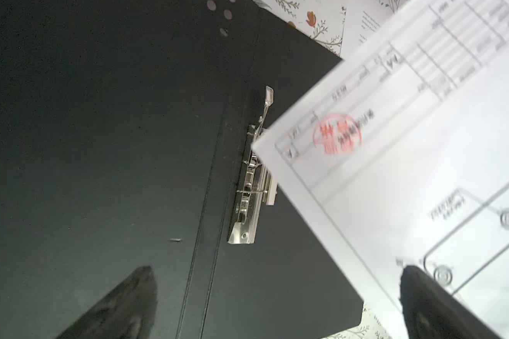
(1) how far should the hand go to the side and up or down to be in front of the drawing sheet located at (493, 144)
(Unit: inches) Answer in a sentence.
Solution: 4.0 inches right and 1.1 inches up should do it.
(2) how far do I still have to push forward to be even with the drawing sheet located at (493, 144)
(Unit: inches) Answer in a sentence.
Solution: The drawing sheet located at (493, 144) is 1.7 inches ahead.
